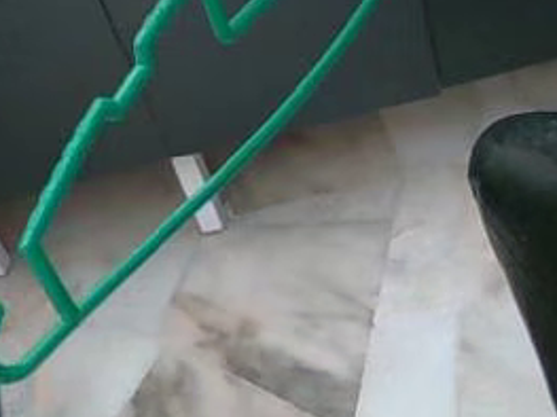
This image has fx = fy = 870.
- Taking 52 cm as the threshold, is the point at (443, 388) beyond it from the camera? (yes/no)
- Yes.
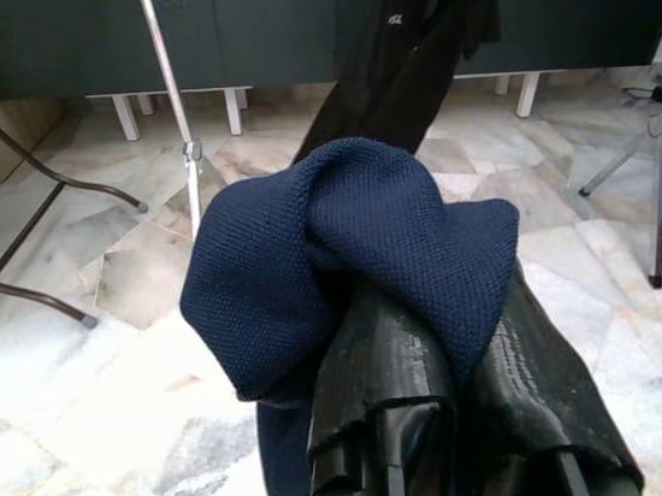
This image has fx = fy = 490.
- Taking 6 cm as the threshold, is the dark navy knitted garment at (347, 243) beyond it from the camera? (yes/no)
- Yes.
